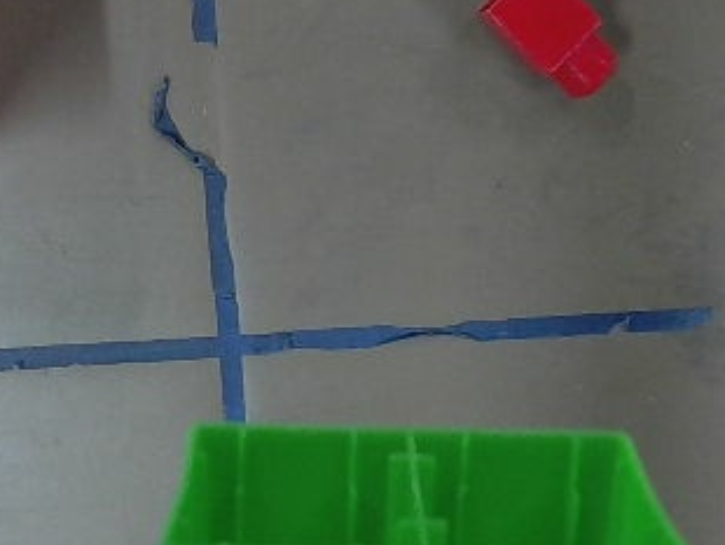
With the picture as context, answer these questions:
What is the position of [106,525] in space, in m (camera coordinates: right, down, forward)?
(-0.119, 0.117, 0.504)

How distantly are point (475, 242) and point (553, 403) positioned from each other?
0.09 metres

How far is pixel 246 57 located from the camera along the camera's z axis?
0.46 metres

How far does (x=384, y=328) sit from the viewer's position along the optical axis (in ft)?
1.62

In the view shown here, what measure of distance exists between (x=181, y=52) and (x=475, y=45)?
12.6 centimetres

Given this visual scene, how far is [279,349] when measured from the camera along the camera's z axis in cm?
49.2

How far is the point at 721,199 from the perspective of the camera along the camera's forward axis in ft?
1.61

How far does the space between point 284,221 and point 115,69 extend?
0.320ft

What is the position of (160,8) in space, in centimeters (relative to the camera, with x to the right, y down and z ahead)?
(-8.6, -11.2, 45.6)

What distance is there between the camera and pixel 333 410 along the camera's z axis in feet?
1.64

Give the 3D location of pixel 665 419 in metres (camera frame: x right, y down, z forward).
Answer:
(0.140, 0.068, 0.512)

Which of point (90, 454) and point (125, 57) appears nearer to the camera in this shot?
point (125, 57)

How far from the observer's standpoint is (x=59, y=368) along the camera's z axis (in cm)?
48.7

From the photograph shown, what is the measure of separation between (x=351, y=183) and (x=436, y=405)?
11.0 cm

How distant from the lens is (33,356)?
1.591 ft

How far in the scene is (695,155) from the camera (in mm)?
486

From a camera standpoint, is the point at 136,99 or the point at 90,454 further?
the point at 90,454

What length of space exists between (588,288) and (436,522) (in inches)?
14.21

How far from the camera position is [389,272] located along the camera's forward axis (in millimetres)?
488

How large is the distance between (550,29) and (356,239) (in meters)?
0.12
